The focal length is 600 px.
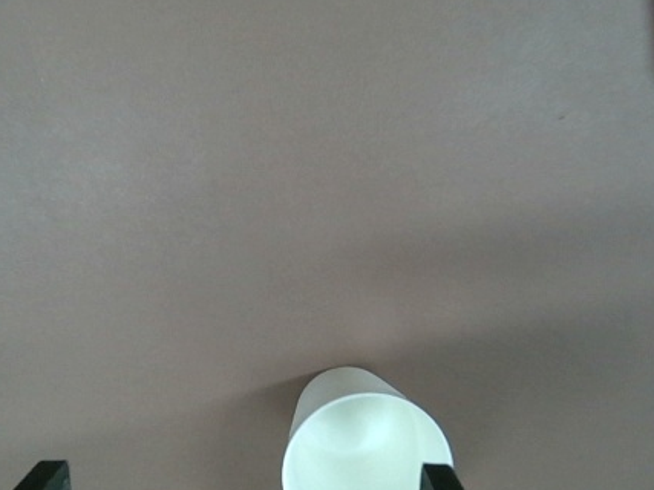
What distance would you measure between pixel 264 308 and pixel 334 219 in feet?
0.21

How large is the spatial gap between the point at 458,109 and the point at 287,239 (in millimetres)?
120

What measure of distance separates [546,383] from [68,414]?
28.1 centimetres

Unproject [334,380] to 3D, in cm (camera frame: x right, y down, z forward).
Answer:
(0.4, 7.1, 30.8)

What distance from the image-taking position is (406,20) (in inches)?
13.25

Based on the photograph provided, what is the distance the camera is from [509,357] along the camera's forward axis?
35.2 centimetres

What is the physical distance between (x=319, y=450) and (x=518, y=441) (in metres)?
0.12

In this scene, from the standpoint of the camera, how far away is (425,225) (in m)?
0.34

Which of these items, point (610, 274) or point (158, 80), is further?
point (610, 274)

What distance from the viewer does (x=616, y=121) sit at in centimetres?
34.9

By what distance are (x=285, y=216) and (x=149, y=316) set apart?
97mm

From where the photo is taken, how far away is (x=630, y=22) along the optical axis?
0.35m

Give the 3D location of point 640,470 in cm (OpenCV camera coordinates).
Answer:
(18.8, 13.6, 36.3)

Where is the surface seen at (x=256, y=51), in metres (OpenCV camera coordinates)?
(-0.039, -0.107, 0.330)

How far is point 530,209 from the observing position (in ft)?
1.14

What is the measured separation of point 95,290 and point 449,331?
0.20 meters

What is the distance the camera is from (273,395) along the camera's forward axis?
1.122ft

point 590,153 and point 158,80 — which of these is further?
point 590,153

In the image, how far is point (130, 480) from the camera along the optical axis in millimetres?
338

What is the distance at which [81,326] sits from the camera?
13.01 inches
